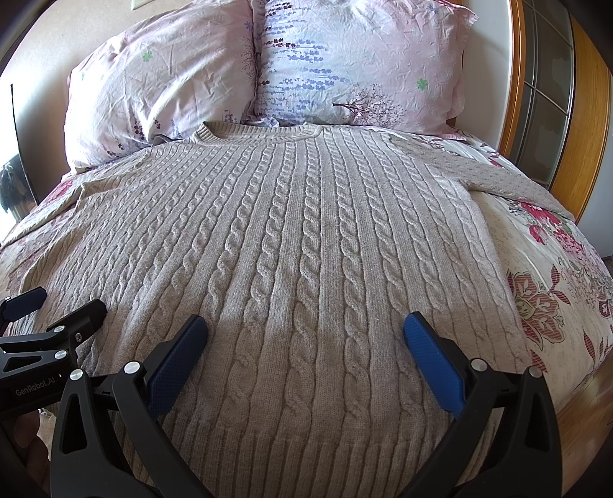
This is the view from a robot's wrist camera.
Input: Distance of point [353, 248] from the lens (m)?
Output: Approx. 0.161 m
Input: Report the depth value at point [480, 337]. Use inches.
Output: Approx. 4.1 in
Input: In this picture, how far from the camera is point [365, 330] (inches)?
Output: Approx. 4.5 in
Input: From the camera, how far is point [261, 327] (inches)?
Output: Approx. 4.6 in
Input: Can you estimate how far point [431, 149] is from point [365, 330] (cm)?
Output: Approx. 35.2 cm
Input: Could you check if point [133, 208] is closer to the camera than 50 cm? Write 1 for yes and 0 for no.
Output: 1
